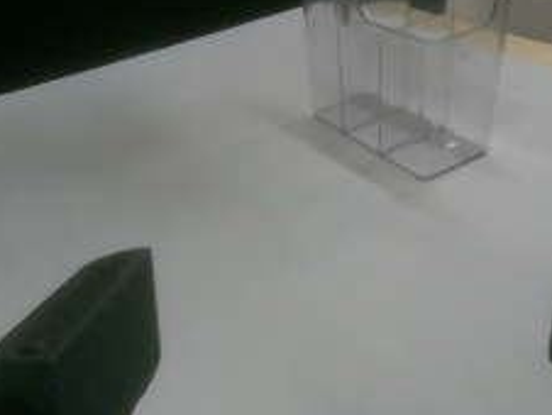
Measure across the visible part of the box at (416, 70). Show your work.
Physical size: about 13.0 cm
Edges: (309, 55), (498, 83)
Size in the image = sqrt((498 - 309)^2 + (83 - 55)^2) = 191 px
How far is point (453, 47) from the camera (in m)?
0.286
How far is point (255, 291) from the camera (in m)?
0.270
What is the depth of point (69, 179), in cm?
36.7
